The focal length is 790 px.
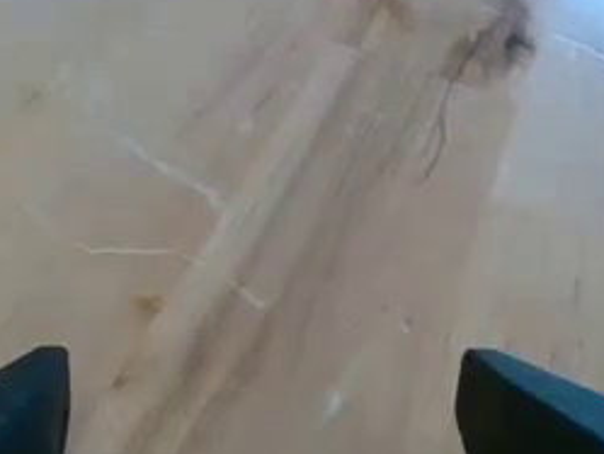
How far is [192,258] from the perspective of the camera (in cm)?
13.9

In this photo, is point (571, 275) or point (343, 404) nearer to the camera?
point (343, 404)

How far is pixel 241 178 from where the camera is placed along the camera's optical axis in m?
0.15

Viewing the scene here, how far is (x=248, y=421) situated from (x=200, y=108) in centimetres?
7.2

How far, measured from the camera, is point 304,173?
0.16m

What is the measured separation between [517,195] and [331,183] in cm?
3.7

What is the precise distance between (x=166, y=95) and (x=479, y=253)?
0.07 meters

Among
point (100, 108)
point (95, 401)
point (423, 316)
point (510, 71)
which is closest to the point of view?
point (95, 401)

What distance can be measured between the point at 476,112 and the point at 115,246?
86 mm

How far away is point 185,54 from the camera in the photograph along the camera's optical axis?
0.18 metres

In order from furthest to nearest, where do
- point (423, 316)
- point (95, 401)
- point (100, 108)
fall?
point (100, 108) → point (423, 316) → point (95, 401)

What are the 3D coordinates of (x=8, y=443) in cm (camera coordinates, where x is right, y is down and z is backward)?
(-3.0, 2.2, -7.6)

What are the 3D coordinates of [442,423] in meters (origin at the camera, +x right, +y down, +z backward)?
(0.017, 0.025, -0.102)

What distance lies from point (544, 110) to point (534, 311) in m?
0.06

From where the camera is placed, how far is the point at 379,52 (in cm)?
18.8

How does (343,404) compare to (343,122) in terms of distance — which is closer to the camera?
(343,404)

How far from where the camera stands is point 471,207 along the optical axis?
15.9 centimetres

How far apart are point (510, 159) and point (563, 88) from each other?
30 mm

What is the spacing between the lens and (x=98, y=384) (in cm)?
11.9

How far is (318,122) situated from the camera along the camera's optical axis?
16.9 cm

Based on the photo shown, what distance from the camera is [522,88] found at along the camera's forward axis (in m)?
0.19

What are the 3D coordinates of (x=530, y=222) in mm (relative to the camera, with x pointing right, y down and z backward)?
(43, -1, -159)

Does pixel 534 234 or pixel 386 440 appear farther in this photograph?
pixel 534 234
